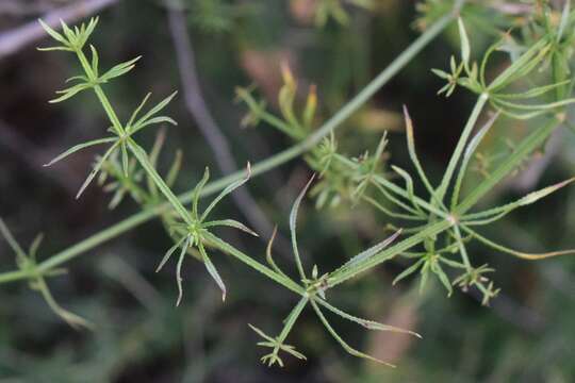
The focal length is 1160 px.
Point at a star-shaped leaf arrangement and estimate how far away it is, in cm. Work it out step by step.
Location: (202, 233)
Endpoints: (176, 304), (248, 163)
Size in the image = √((248 - 176)² + (304 - 163)²) = 158 px
Real size ≈ 3.0 cm
Depth = focal length × real size / size in the image = 1160 × 3.0 / 158 = 22.0 cm
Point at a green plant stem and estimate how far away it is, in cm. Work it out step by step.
Location: (389, 252)
Endpoints: (328, 283), (452, 221)
Size in the image = √((452 - 328)² + (283 - 221)²) = 139 px
Real size ≈ 2.6 cm
Depth = focal length × real size / size in the image = 1160 × 2.6 / 139 = 21.7 cm
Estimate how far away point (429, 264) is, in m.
0.233
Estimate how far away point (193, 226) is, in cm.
21.7
